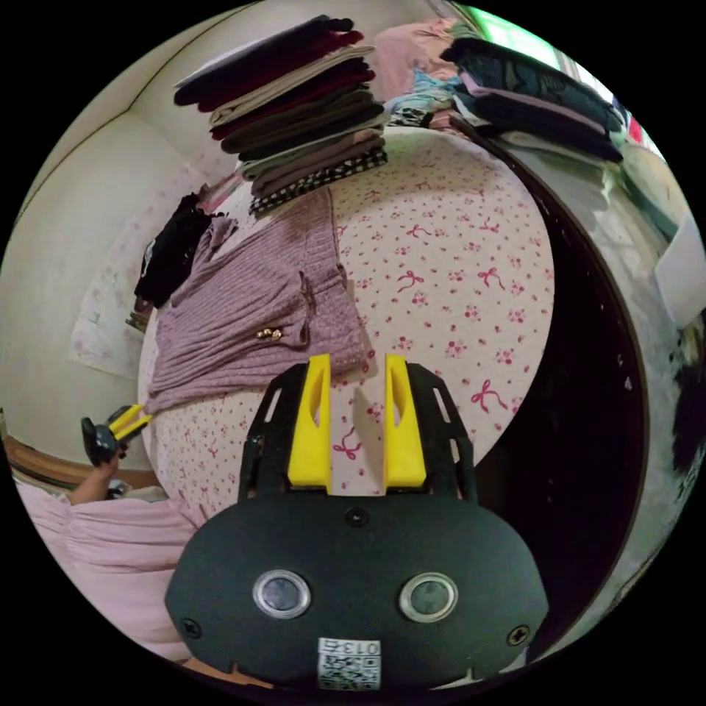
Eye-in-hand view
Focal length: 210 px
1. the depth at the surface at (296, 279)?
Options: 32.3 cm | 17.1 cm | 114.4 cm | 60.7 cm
32.3 cm
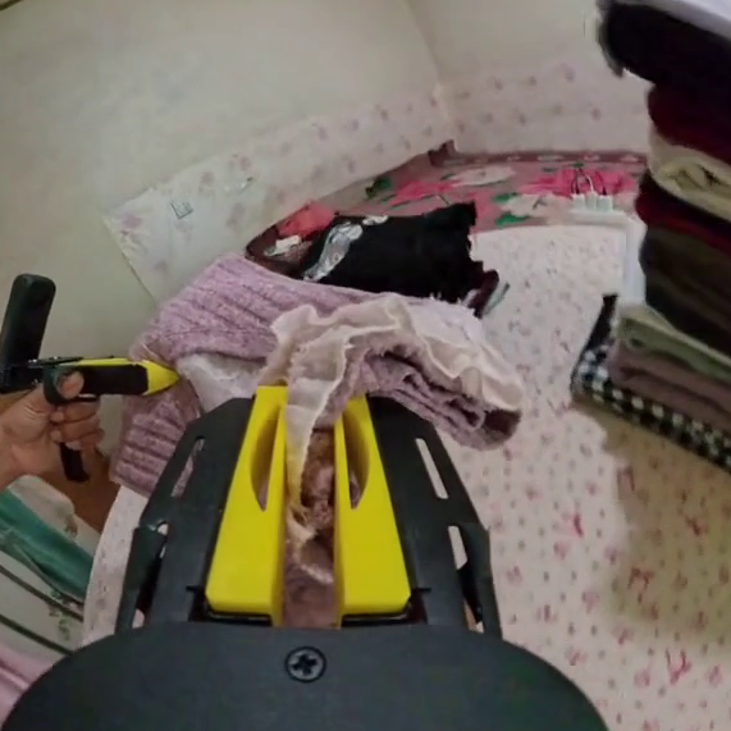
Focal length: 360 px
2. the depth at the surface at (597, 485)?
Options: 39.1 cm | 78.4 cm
39.1 cm
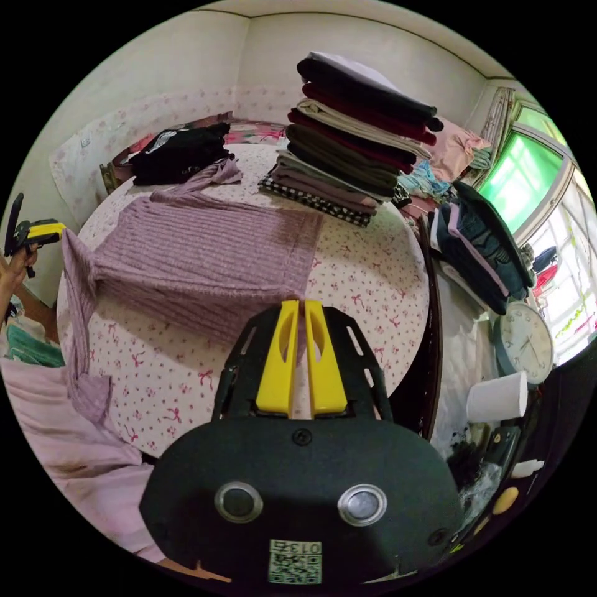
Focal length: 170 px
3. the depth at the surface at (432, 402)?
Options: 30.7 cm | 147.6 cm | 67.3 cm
30.7 cm
